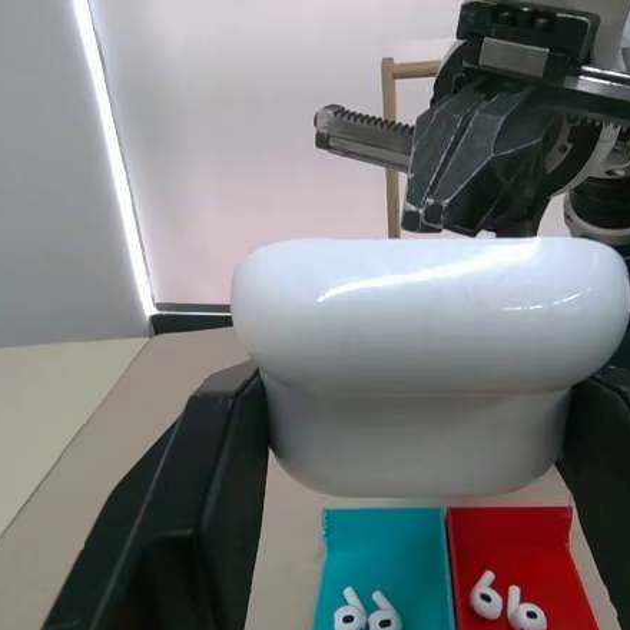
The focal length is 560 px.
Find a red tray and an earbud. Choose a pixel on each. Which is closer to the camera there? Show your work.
Red tray: pixel (478, 536), depth ≈ 32.6 cm
Earbud: pixel (385, 626), depth ≈ 28.1 cm
Comparison: 28.1 < 32.6
Closer to the camera: earbud
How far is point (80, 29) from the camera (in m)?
1.06
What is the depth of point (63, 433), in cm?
50.7
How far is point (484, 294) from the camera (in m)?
0.07
